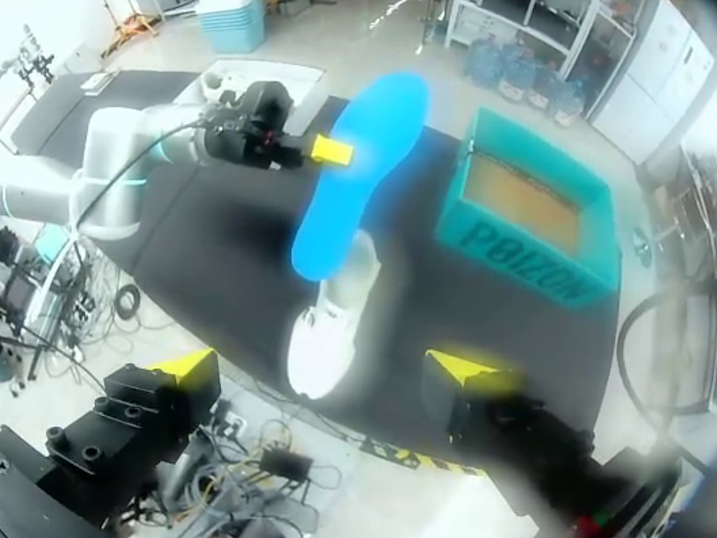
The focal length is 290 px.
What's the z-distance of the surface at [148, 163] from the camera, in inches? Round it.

11in

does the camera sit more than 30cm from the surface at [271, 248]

yes

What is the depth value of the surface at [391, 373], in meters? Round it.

0.49m

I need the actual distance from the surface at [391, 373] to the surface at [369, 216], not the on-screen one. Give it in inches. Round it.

12in

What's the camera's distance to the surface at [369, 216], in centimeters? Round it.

58cm

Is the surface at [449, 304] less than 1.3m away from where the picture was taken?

yes

